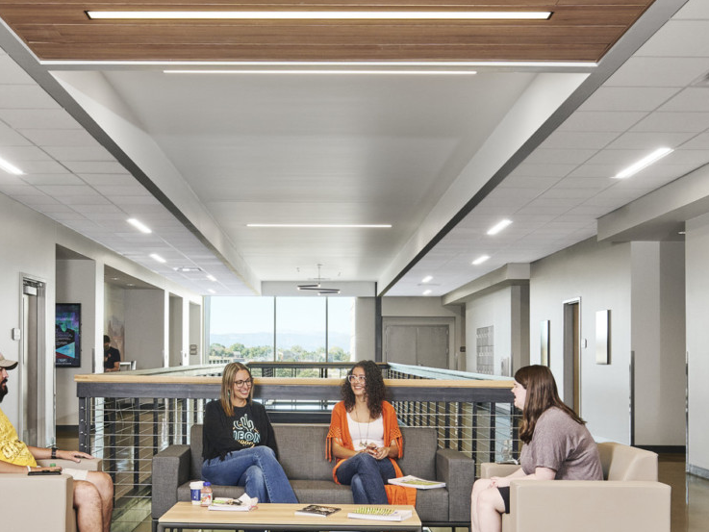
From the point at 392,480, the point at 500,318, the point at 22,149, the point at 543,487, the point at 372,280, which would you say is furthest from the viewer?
the point at 372,280

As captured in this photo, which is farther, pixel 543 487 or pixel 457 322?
pixel 457 322

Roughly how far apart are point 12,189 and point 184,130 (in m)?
2.18

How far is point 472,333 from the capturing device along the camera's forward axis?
104 ft

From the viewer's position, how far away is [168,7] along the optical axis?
6094 millimetres

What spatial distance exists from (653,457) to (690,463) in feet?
22.6

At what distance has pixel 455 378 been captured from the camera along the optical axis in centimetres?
959

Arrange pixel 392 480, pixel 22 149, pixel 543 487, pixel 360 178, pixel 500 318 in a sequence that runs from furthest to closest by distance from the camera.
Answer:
pixel 500 318 > pixel 360 178 > pixel 22 149 > pixel 392 480 > pixel 543 487

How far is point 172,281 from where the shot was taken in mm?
26903

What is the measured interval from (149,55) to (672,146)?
449cm

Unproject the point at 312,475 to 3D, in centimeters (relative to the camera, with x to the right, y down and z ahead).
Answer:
(-27, 132, 758)

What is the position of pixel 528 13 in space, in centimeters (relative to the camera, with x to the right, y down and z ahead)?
(93, -135, 624)

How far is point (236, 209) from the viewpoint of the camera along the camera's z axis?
675 inches

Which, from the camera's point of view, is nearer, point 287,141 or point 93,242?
point 287,141

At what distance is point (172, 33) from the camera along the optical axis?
21.7 feet

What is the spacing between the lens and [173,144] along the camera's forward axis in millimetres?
12020

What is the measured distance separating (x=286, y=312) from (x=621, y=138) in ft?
91.7

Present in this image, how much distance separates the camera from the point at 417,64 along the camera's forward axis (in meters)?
7.36

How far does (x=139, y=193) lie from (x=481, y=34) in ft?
20.7

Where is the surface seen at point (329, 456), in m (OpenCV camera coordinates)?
(-0.16, 1.18, 7.45)

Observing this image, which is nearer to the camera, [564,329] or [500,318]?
[564,329]

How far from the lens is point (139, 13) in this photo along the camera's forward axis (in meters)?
6.22

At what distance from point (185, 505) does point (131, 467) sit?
2246 mm
